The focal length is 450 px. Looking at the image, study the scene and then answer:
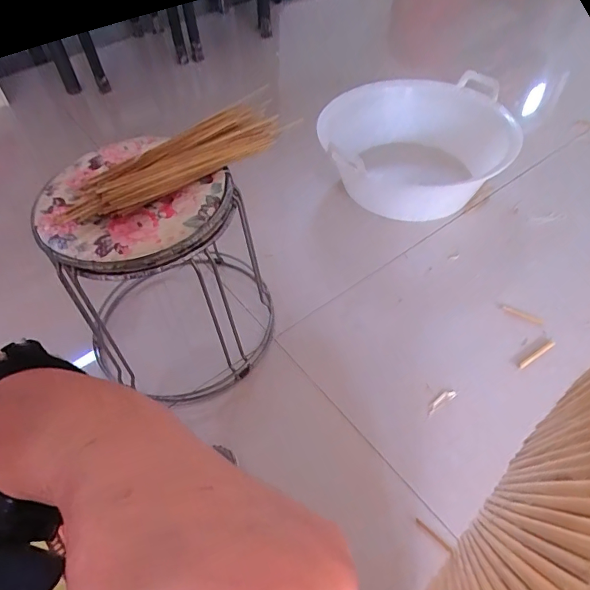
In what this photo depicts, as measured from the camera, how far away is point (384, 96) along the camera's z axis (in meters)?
1.195

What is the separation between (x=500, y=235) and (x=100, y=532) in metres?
1.122

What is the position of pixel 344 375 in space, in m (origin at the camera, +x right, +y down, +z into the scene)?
(0.094, 0.153, 0.851)

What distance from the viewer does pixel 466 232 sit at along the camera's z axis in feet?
3.580

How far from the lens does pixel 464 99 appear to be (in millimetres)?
1170

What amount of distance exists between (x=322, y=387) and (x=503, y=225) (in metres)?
0.631

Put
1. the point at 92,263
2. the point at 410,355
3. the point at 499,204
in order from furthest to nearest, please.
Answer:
the point at 499,204, the point at 410,355, the point at 92,263

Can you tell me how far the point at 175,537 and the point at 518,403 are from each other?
801mm

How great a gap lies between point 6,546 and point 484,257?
103.4 cm

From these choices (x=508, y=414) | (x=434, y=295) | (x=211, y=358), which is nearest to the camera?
(x=508, y=414)

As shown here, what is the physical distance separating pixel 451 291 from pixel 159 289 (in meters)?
0.703

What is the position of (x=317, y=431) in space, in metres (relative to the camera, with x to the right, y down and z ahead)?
(0.040, 0.247, 0.807)

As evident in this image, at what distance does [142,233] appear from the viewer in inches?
24.47

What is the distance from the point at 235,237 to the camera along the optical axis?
1.031 metres

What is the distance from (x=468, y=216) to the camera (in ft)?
3.729

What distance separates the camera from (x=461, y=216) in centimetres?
114.3

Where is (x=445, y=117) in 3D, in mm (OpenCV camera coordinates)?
(405, -476, 1199)

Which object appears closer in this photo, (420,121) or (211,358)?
(420,121)

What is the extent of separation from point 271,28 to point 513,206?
173.6 centimetres

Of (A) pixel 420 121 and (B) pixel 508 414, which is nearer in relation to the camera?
(B) pixel 508 414

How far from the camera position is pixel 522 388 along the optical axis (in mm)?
809

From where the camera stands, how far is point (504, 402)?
78.7cm

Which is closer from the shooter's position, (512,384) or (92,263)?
(92,263)
